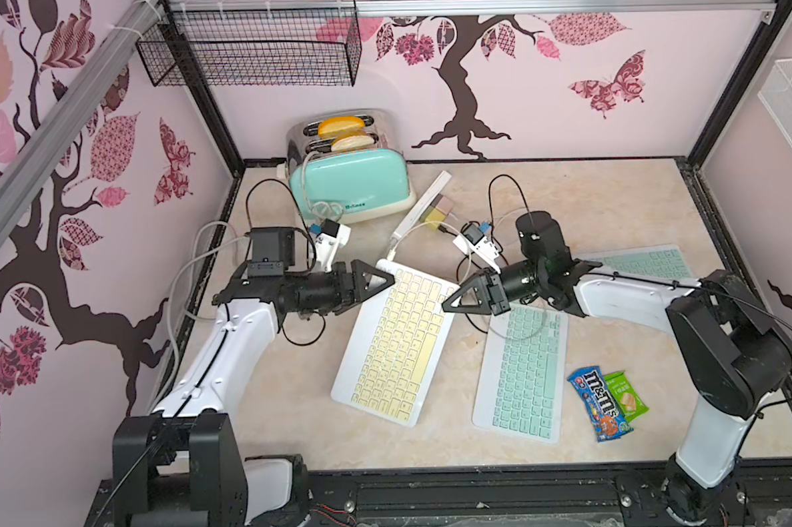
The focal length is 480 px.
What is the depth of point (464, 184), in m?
1.189
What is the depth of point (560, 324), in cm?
94.1
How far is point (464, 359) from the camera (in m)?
0.910
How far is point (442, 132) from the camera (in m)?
1.214
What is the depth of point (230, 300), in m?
0.591
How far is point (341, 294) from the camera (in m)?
0.714
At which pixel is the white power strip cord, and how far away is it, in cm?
(195, 261), 105.8 cm
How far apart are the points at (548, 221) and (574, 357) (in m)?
0.319
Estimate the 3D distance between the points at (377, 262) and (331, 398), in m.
0.234
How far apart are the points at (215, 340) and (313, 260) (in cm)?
22.5
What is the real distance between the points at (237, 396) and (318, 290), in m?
0.231
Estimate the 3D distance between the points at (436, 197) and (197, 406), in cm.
73.7
